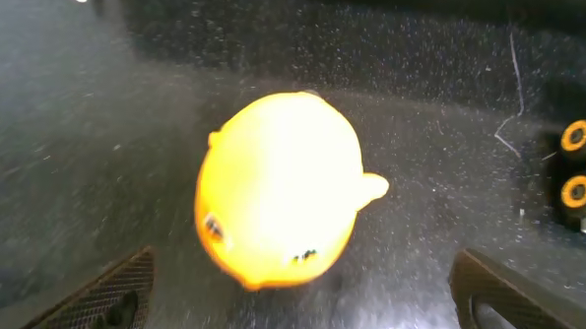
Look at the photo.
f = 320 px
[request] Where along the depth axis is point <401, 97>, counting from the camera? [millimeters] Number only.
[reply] 265
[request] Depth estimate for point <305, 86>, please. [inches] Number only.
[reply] 10.5
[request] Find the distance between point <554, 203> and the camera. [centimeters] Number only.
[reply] 23.6
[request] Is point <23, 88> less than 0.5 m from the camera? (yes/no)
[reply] Yes
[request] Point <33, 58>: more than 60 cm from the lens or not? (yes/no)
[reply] No
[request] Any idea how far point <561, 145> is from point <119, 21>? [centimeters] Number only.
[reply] 38.5
